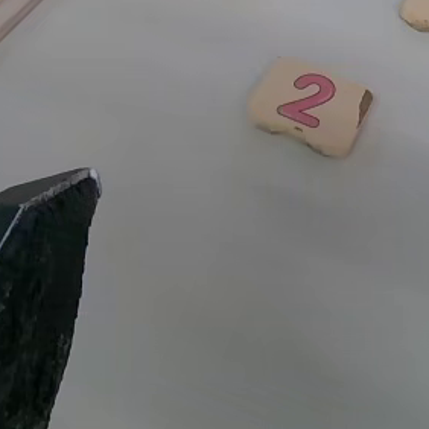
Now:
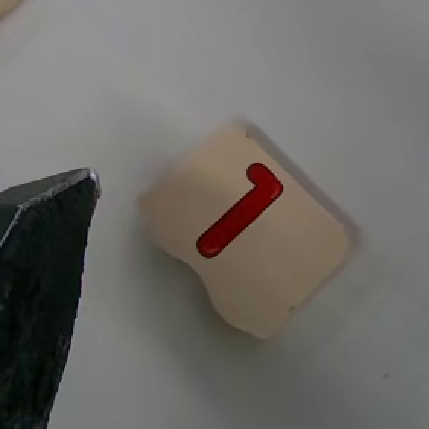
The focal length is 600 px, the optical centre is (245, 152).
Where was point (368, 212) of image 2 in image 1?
out of view
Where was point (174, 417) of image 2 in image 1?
out of view
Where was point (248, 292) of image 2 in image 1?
out of view
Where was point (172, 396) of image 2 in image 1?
out of view
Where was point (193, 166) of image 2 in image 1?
out of view
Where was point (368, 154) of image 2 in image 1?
out of view
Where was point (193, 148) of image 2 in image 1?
out of view
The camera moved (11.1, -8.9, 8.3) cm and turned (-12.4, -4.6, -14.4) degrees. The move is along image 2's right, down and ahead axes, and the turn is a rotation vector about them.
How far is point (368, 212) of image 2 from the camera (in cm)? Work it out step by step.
Match in image 1: out of view, so can't triangulate
Depth by eye ≈ 12.1 cm
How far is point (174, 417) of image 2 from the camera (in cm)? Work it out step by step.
Match in image 1: out of view, so can't triangulate
Depth by eye ≈ 10.4 cm
